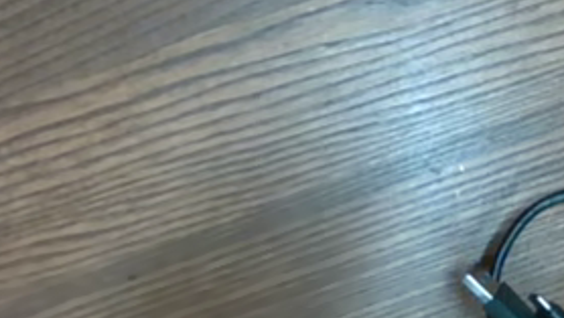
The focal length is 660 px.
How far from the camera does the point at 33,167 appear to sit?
0.279 metres

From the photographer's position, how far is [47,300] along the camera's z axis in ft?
0.901

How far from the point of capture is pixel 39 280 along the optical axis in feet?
0.904

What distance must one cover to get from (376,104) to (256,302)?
0.094m

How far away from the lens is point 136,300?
27.1cm

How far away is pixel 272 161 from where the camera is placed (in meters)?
0.270

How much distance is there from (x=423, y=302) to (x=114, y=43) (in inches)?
6.34

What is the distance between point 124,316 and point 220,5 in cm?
13.0

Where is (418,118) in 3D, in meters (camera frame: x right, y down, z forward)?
(0.056, -0.017, 0.266)

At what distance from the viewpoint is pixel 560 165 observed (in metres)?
0.260

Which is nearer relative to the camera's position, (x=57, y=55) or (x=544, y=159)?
(x=544, y=159)

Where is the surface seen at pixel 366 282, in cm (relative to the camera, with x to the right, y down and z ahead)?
(3.4, 5.0, 26.4)

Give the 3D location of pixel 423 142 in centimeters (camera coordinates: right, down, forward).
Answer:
(5.8, -0.7, 26.5)

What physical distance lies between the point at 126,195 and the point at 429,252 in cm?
12.3

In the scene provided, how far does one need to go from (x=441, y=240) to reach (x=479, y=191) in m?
0.026

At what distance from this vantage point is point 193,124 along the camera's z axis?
10.80 inches

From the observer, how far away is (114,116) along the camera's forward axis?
0.277 m

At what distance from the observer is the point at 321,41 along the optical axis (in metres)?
0.272
